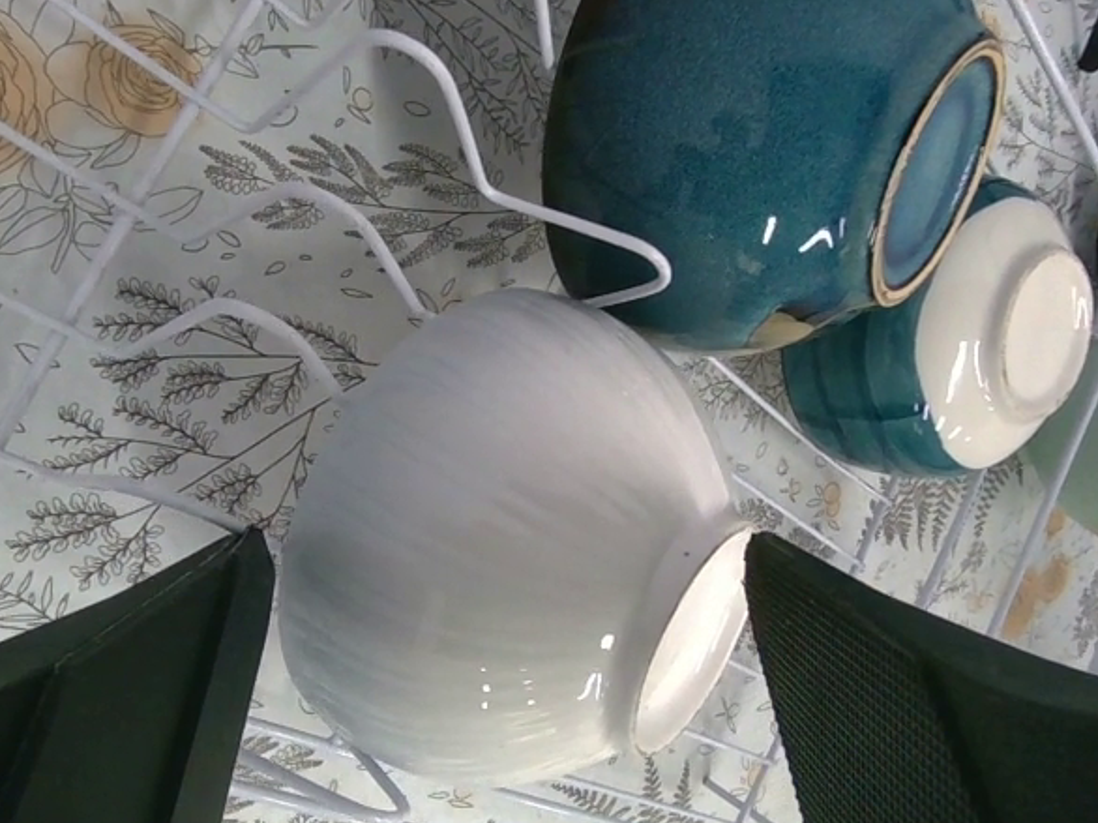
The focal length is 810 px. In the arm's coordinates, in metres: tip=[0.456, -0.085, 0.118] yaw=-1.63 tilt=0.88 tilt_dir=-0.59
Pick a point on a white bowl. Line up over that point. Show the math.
White bowl: pixel (506, 525)
Going straight down, the gripper lands at: (505, 541)
Gap right in the image ≈ -0.002 m
Gap up in the image ≈ 0.004 m
Image right, in the arm's axes = (cos(yaw), sin(yaw)) = (cos(-1.63), sin(-1.63)) = (-0.059, -0.998)
Image up, in the arm's axes = (-sin(yaw), cos(yaw)) = (0.998, -0.059)
Move = gap right * image right + gap up * image up = -0.002 * (-0.059, -0.998) + 0.004 * (0.998, -0.059) = (0.004, 0.002) m
Target = tip + move = (0.456, -0.085) + (0.004, 0.002) = (0.460, -0.083) m
Distance to move = sqrt(0.004^2 + 0.002^2) = 0.004 m
Lined up before the move (within 0.02 m)? 0.004 < 0.02, so yes
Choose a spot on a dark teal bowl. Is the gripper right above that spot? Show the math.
Dark teal bowl: pixel (752, 134)
Going straight down, the gripper lands at: (505, 541)
Gap right in the image ≈ 0.054 m
Gap up in the image ≈ 0.078 m
Image right, in the arm's axes = (cos(yaw), sin(yaw)) = (cos(-1.63), sin(-1.63)) = (-0.059, -0.998)
Image up, in the arm's axes = (-sin(yaw), cos(yaw)) = (0.998, -0.059)
Move = gap right * image right + gap up * image up = 0.054 * (-0.059, -0.998) + 0.078 * (0.998, -0.059) = (0.075, -0.058) m
Target = tip + move = (0.456, -0.085) + (0.075, -0.058) = (0.531, -0.143) m
Distance to move = sqrt(0.075^2 + (-0.058)^2) = 0.095 m
Lined up (within 0.02 m)? 0.095 >= 0.02, so no
